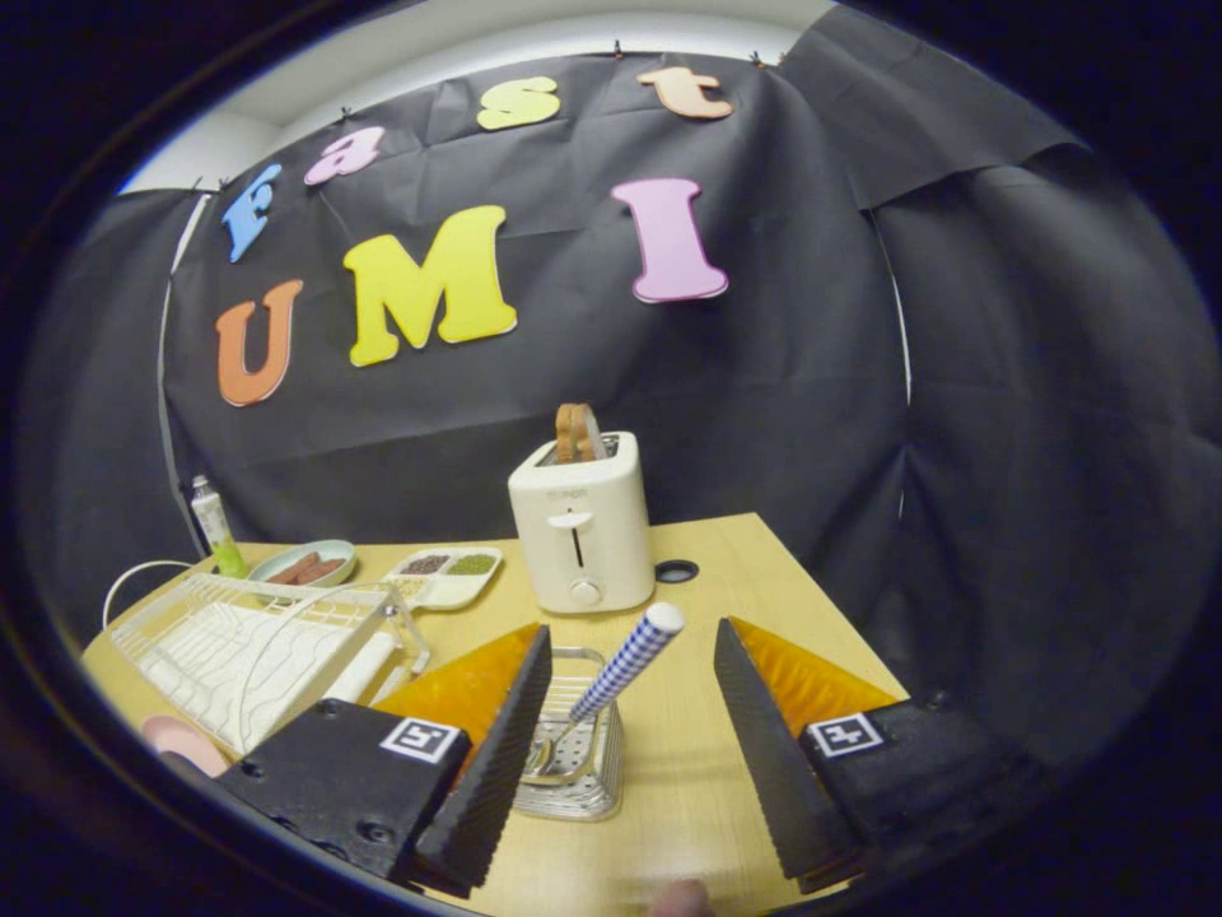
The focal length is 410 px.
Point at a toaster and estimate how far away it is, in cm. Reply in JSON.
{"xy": [578, 498], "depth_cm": 35.0}
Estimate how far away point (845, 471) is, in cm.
74.0
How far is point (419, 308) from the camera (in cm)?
63.0
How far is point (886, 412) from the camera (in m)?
0.699
